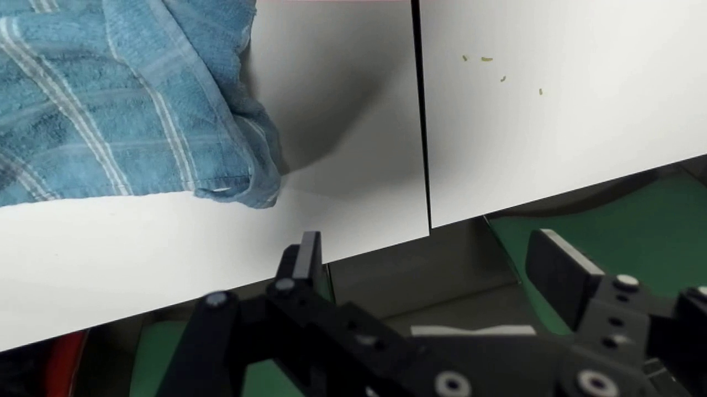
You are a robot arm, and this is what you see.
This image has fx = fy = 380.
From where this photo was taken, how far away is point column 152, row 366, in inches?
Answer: ~32.8 in
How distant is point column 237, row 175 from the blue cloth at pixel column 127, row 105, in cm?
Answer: ~10.1 cm
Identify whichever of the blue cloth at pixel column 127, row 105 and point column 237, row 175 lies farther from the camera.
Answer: point column 237, row 175
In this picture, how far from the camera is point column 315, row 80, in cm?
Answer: ~29.2 cm
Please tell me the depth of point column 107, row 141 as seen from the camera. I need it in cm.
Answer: ~29.4 cm
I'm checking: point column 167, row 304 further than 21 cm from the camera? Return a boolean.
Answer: true
